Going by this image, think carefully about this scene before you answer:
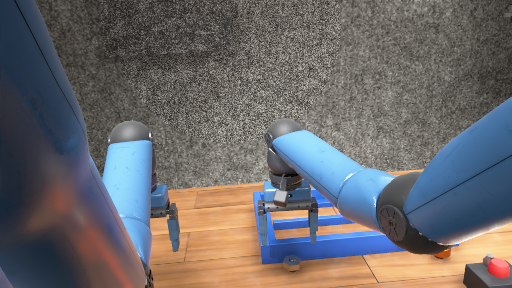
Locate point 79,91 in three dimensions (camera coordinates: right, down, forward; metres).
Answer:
(-1.189, -0.354, 2.324)

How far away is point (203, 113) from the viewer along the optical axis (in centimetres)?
243.1

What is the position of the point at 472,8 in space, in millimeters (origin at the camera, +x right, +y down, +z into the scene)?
(1473, -922, 2348)

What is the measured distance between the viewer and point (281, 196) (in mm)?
620

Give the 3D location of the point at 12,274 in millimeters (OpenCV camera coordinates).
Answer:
(-140, 75, 199)

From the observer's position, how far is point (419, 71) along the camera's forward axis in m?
2.453

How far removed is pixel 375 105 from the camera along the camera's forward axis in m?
2.505

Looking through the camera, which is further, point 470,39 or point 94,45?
point 470,39

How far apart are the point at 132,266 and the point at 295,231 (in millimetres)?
719

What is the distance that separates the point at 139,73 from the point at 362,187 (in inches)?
84.44

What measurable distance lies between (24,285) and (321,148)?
44.0cm

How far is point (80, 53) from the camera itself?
7.391ft

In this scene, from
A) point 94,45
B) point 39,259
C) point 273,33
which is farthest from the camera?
point 273,33

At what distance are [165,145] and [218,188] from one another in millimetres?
1312

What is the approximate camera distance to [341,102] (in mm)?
2479

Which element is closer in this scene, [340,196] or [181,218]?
[340,196]

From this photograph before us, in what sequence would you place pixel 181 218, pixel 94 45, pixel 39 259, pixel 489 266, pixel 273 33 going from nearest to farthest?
pixel 39 259 < pixel 489 266 < pixel 181 218 < pixel 94 45 < pixel 273 33

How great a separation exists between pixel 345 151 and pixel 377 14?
977 millimetres

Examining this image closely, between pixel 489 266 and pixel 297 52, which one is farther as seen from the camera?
pixel 297 52

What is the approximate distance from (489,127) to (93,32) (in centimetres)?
225.9

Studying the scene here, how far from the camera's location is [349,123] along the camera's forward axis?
2.531 metres

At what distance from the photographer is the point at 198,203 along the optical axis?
1.175m

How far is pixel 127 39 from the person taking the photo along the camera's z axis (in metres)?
2.122
